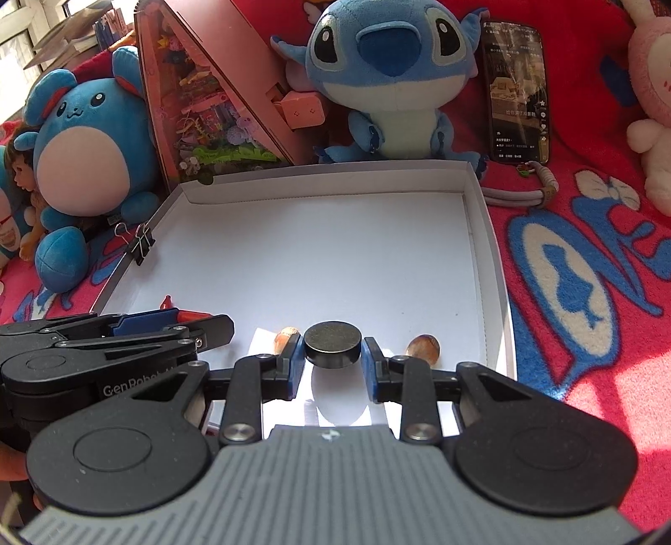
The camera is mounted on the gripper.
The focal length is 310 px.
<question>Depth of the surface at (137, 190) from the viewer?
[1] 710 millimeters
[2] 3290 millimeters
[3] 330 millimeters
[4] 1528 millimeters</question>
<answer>[3] 330 millimeters</answer>
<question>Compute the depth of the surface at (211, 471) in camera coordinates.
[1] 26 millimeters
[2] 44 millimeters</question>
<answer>[2] 44 millimeters</answer>
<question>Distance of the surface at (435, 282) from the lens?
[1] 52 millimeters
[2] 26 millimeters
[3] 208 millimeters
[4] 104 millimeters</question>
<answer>[3] 208 millimeters</answer>
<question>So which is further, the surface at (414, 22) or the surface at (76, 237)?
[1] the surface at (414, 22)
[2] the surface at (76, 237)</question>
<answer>[2] the surface at (76, 237)</answer>
